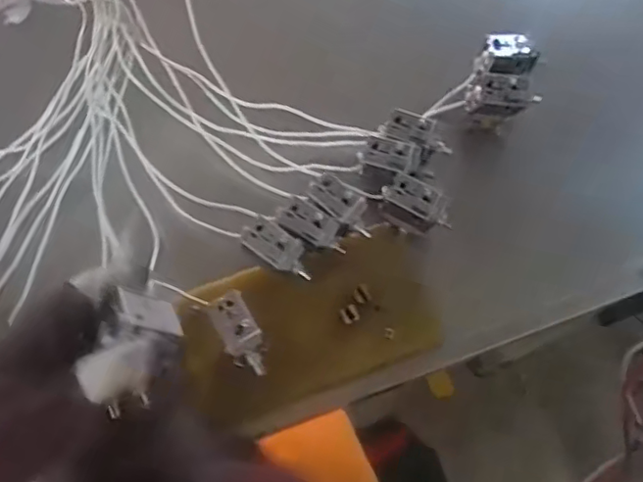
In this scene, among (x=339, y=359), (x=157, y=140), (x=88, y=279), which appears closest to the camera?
(x=88, y=279)

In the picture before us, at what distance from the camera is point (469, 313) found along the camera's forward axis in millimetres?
422

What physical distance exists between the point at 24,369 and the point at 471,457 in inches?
41.92

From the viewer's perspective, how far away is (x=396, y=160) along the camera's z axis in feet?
1.332

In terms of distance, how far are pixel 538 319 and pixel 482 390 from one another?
827 mm

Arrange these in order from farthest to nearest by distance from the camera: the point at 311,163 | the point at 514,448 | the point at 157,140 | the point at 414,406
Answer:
1. the point at 414,406
2. the point at 514,448
3. the point at 157,140
4. the point at 311,163

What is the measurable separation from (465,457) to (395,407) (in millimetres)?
174

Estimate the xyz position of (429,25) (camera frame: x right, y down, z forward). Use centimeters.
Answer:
(15.7, -31.1, 83.9)

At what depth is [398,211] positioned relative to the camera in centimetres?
41.2

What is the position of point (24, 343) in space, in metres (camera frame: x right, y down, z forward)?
(-0.164, 0.057, 0.322)

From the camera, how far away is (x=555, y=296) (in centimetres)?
41.7

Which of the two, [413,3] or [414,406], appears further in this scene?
[414,406]

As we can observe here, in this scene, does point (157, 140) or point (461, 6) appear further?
point (461, 6)

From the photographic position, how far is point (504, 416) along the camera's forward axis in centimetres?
115.3

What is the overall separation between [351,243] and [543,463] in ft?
2.871

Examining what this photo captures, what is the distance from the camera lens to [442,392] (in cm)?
122.8

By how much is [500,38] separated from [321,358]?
0.898 ft

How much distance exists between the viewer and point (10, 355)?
0.319 m

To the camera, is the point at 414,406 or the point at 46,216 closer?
the point at 46,216

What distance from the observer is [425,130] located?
0.416 m

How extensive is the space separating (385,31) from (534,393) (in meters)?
0.726

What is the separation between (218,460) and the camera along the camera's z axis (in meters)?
0.317

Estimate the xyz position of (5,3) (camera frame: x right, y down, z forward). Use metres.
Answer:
(-0.212, -0.160, 0.389)
